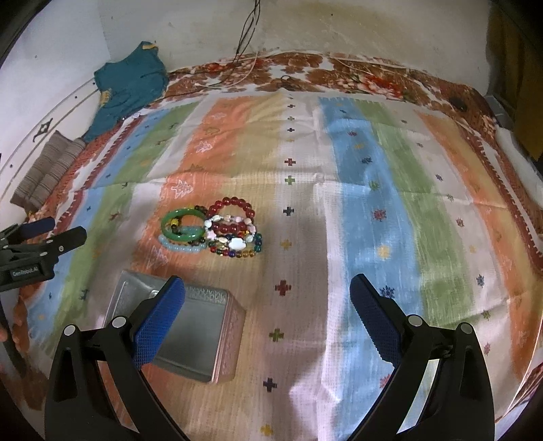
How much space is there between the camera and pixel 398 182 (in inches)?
12.61

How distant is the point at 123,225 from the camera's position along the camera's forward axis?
31.0cm

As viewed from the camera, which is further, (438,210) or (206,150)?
(206,150)

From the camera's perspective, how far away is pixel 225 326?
0.16 meters

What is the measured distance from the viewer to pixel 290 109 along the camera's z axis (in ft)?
1.58

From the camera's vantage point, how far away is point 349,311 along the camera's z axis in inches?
8.55

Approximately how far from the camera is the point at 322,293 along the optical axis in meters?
0.22

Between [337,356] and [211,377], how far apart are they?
132 millimetres

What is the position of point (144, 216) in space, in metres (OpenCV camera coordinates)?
(-0.222, -0.009, 0.320)

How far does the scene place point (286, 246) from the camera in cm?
27.1

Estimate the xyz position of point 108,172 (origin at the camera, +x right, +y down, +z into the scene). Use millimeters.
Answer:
(-435, -133, 424)

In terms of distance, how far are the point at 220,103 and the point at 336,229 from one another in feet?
1.70

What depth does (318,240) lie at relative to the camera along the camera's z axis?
26.7 cm

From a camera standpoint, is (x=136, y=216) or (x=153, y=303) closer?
(x=153, y=303)

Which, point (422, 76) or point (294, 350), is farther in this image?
point (422, 76)

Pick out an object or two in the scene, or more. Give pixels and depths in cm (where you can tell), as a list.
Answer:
- green bangle (181, 225)
- red bead bracelet (232, 209)
- pale blue bead bracelet (181, 248)
- striped cloth (373, 204): 29.5 cm

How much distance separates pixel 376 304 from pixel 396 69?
3.293ft

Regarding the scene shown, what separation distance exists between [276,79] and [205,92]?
263 millimetres
